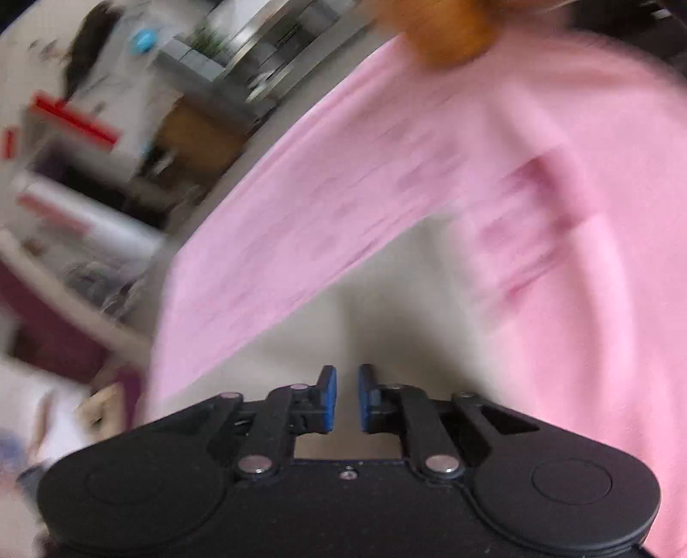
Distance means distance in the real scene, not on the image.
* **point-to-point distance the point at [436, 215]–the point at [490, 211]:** 1.3 inches
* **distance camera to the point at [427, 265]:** 6.5 inches
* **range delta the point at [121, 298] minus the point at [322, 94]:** 69.8 inches
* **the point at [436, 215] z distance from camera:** 6.8 inches
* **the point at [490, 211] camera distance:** 5.9 inches
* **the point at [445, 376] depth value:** 5.4 inches
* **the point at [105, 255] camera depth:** 116.3 inches
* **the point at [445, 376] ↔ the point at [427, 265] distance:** 2.3 inches
